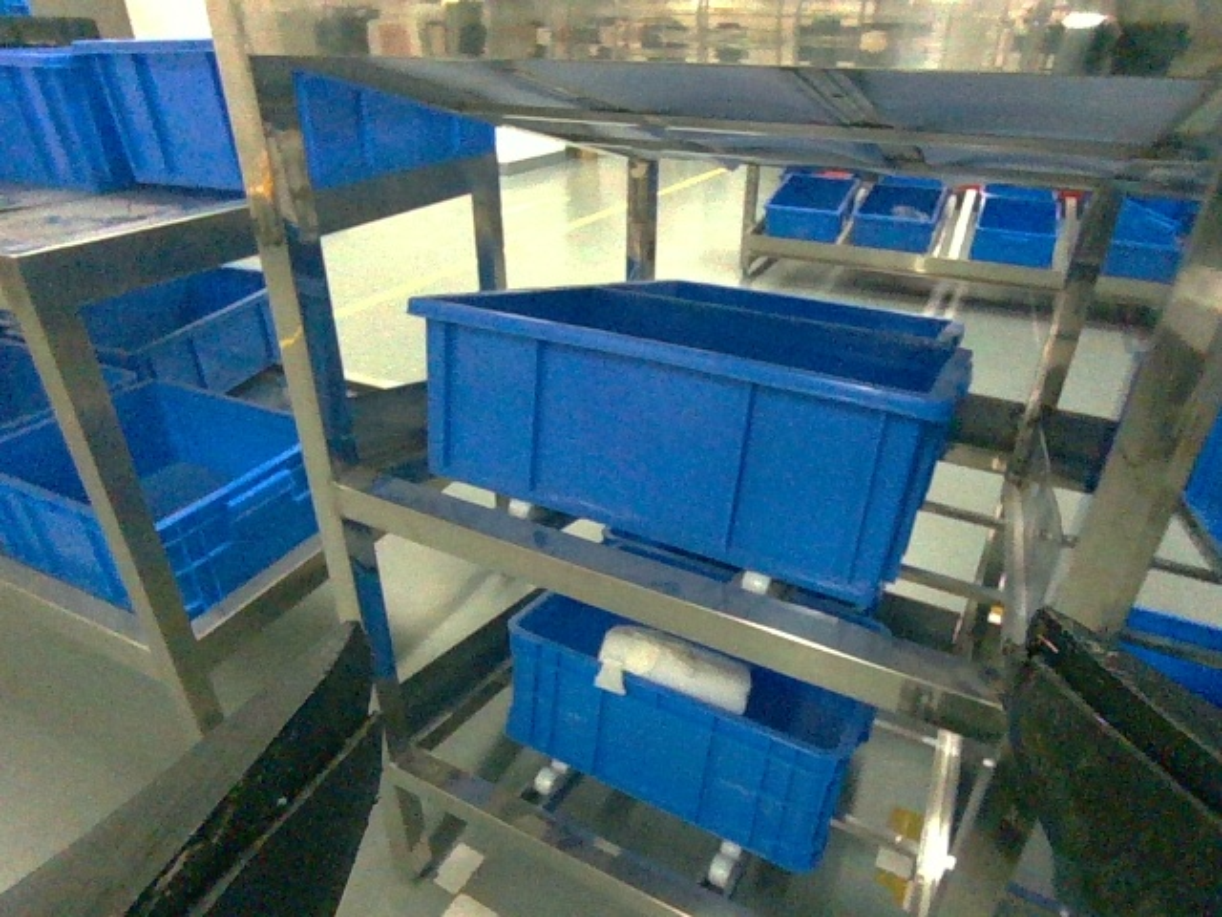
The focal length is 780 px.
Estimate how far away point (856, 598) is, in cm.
60.5
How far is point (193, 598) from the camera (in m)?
0.995
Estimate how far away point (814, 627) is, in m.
0.585
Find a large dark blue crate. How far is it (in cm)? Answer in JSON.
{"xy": [757, 778], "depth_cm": 83.9}
